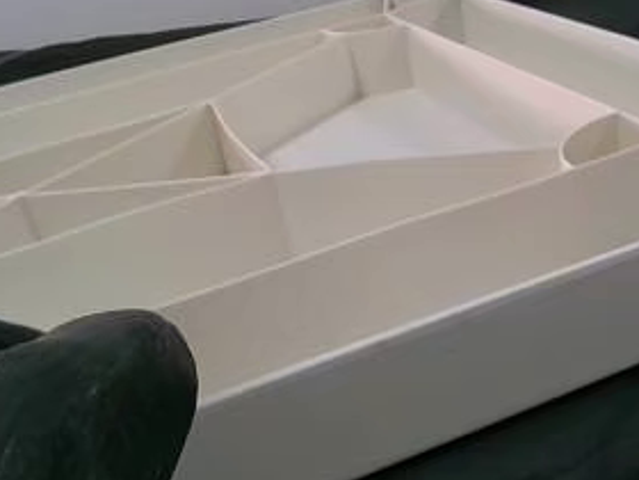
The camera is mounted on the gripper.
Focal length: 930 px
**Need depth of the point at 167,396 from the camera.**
0.095 metres

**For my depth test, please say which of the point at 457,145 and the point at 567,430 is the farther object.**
the point at 457,145

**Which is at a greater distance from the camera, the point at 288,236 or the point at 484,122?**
the point at 484,122

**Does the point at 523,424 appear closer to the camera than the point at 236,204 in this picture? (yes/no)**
yes

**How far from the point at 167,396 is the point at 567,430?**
0.159 metres

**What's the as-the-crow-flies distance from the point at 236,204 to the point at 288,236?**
0.021 metres

